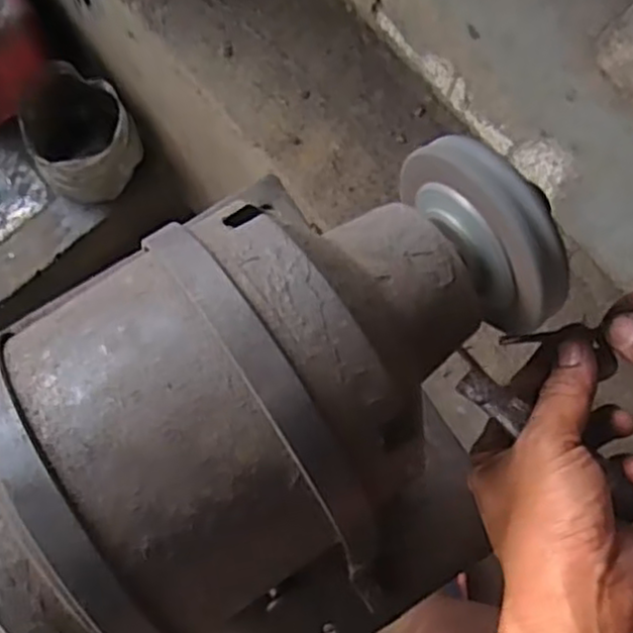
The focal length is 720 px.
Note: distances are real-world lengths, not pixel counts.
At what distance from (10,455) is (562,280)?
9.60 inches

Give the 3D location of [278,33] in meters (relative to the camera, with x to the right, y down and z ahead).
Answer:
(-0.044, -0.315, 0.826)

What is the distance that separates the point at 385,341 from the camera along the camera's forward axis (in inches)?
11.47

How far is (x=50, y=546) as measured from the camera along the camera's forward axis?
243 millimetres

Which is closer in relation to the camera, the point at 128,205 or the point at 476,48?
the point at 476,48

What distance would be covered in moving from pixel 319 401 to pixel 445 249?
10.1cm

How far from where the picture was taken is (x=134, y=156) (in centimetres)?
116.5

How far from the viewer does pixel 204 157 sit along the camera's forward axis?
100.1 centimetres

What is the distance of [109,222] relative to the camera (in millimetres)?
1205

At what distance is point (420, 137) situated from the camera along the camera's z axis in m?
0.807

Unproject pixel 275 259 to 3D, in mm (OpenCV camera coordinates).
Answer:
(-16, -22, 283)

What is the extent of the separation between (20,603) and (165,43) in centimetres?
72.2

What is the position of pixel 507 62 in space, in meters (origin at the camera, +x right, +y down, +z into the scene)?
(0.171, -0.230, 0.683)

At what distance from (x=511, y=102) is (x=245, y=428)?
0.560 m

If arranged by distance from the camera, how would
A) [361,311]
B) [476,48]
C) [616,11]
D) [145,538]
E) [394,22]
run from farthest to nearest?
[394,22] → [476,48] → [616,11] → [361,311] → [145,538]

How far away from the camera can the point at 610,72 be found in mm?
601

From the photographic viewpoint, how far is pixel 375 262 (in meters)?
0.320

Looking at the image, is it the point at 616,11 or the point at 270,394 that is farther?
the point at 616,11

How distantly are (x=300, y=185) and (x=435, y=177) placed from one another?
45.9 centimetres

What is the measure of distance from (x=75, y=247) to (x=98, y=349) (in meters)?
0.984

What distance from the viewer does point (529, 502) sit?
326 mm

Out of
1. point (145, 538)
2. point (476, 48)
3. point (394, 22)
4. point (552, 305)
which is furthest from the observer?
point (394, 22)

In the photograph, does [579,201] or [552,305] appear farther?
[579,201]
